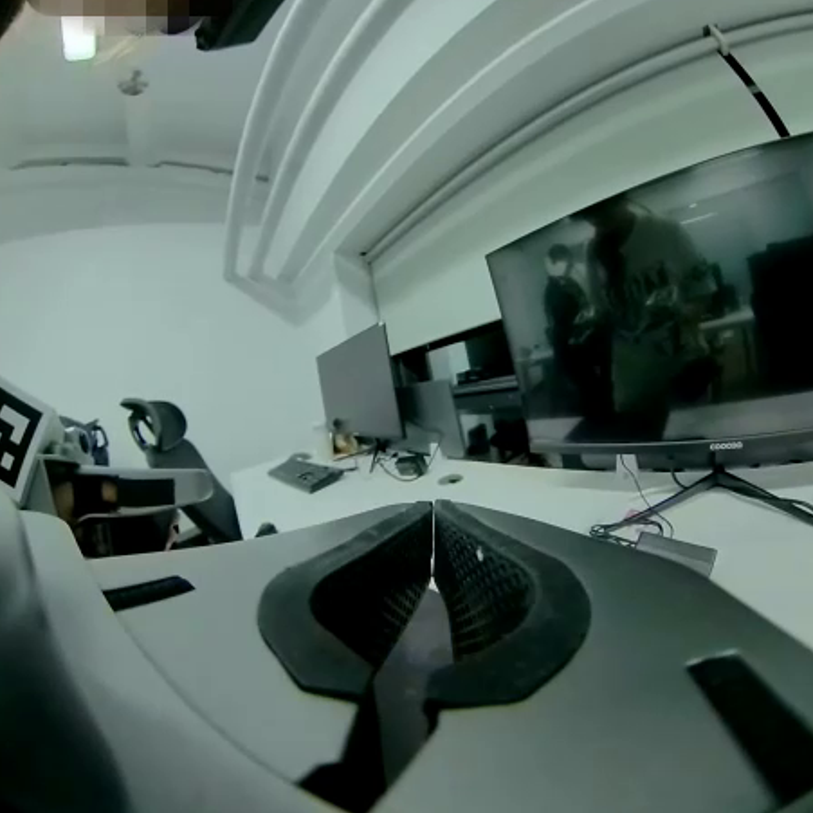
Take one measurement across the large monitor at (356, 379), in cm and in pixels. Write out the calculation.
Real size ≈ 35.7 cm
Endpoints: (349, 339), (368, 438)
Apparent size = √((368 - 349)² + (438 - 339)²) = 101 px
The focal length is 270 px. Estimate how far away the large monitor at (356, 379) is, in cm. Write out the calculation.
Depth = focal length × real size / apparent size = 270 × 35.7 / 101 = 95.4 cm
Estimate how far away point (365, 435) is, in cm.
94.7
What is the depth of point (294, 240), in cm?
141.3
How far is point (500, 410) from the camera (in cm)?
105.0
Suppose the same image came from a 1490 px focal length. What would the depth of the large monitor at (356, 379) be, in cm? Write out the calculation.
Depth = focal length × real size / apparent size = 1490 × 35.7 / 101 = 526.7 cm
